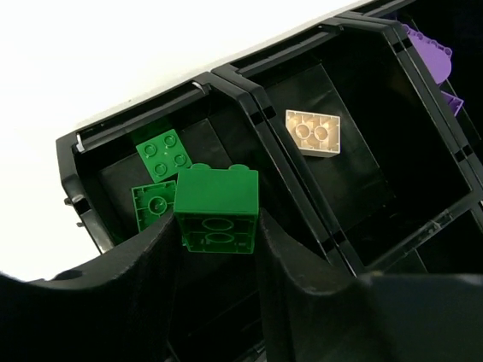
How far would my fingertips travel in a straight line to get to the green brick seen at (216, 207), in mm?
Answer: Something like 19 mm.
